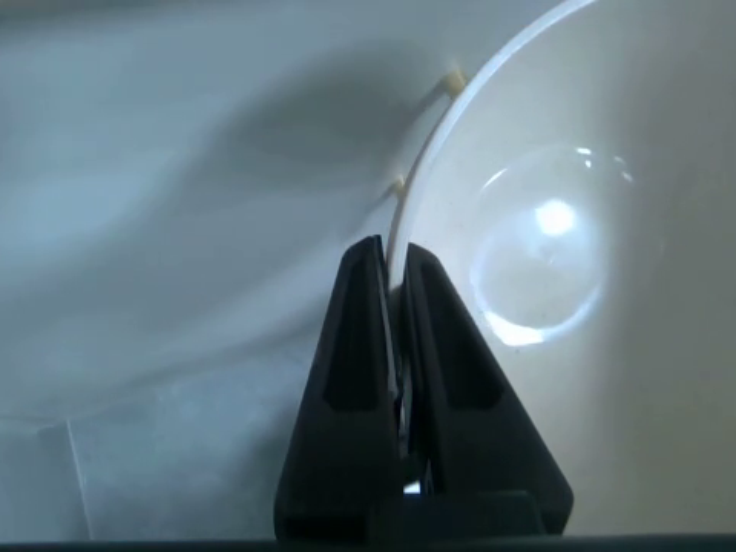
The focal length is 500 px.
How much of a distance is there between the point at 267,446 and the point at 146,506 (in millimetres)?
197

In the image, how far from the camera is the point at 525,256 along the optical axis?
16.5 centimetres

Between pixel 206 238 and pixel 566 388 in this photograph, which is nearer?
pixel 566 388

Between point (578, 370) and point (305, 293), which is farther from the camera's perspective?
point (305, 293)

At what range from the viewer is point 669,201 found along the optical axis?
0.544 feet

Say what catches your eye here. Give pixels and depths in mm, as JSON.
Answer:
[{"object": "bowl", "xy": [629, 262], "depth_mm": 173}]

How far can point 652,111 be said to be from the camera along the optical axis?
15.0 centimetres

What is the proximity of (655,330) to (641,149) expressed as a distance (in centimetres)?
6.1

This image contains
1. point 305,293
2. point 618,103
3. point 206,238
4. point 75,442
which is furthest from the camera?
point 75,442

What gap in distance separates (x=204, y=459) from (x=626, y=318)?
0.734 m

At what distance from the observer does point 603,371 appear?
0.172m

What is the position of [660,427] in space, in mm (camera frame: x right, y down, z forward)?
(94, 49, 163)

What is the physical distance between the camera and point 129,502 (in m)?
0.729

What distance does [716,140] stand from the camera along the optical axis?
15.3 cm

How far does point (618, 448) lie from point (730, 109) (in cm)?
10.7

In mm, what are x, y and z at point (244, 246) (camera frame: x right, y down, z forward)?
(-79, -19, 318)

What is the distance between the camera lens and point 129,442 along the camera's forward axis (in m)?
0.741

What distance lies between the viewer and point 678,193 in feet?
0.539
